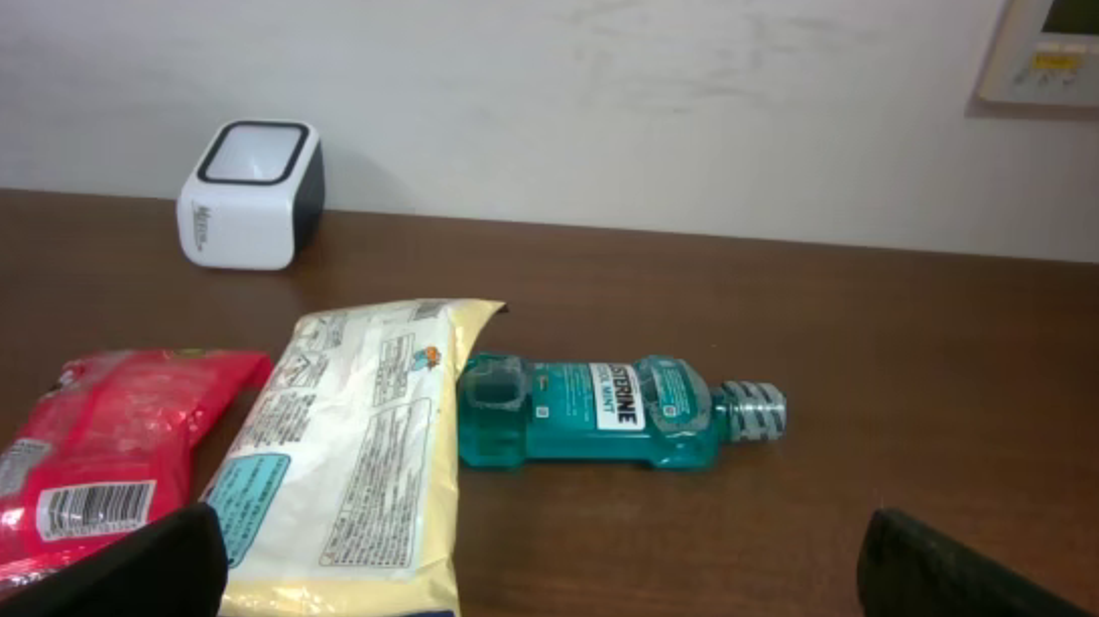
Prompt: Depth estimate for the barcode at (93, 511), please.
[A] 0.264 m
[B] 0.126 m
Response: A

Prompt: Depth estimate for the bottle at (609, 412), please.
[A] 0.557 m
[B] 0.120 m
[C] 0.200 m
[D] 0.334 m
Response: D

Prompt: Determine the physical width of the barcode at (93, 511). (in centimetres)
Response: 2.1 cm

